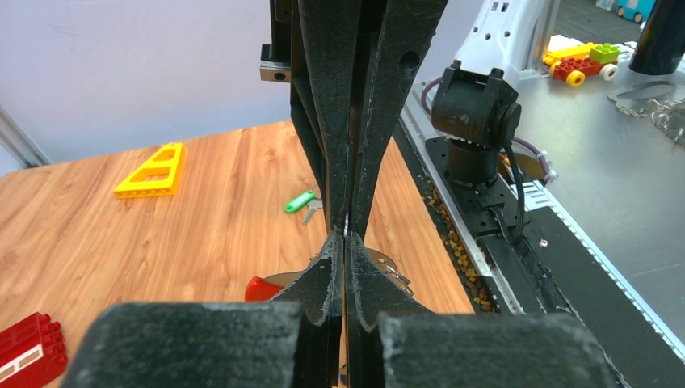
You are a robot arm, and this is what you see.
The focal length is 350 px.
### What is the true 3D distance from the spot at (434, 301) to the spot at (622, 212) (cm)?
around 25.4 centimeters

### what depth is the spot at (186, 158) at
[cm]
around 60.2 centimeters

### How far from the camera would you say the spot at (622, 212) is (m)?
around 0.401 meters

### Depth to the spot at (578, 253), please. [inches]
around 14.3 inches

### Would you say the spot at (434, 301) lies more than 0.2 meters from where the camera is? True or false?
true

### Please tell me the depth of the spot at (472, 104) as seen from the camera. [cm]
around 36.3 centimeters

